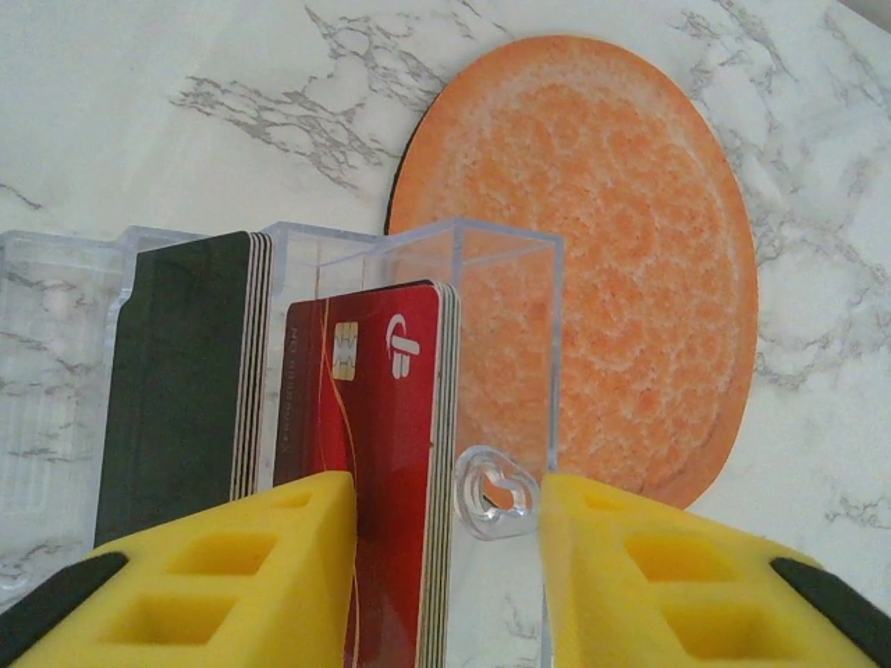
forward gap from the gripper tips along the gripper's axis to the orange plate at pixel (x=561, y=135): 6.8 in
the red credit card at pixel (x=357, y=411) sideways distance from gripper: 0.7 in to the left
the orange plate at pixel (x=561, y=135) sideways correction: 1.8 in to the right
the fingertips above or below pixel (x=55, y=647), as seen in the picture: above
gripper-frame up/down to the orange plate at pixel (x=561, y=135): 1.3 in up
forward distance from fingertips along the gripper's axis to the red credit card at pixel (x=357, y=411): 0.6 in
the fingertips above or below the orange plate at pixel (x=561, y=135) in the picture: below
